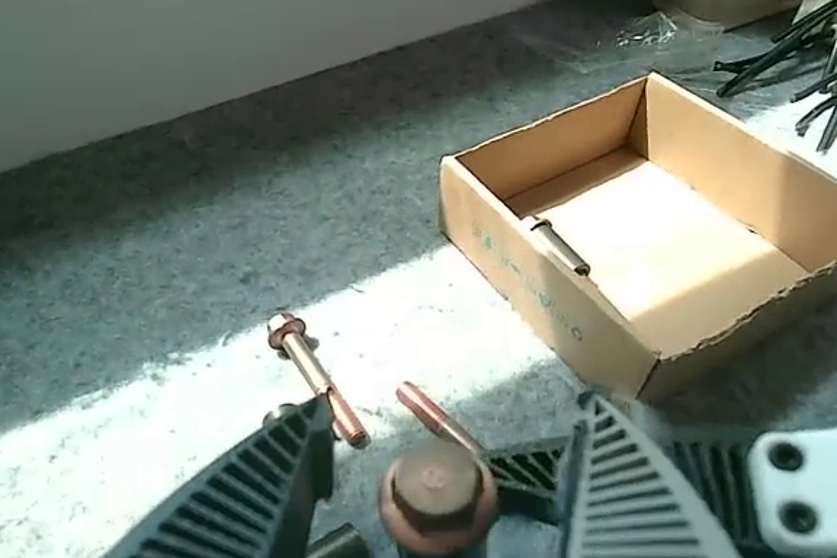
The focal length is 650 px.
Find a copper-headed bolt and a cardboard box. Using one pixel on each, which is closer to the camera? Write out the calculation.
Copper-headed bolt: at (286, 329), depth: about 31.6 cm
Cardboard box: at (702, 230), depth: about 36.6 cm
Compare the depths: 31.6 < 36.6
Closer: copper-headed bolt
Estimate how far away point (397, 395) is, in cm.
30.2
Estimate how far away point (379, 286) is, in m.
0.351
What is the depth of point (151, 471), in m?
0.287
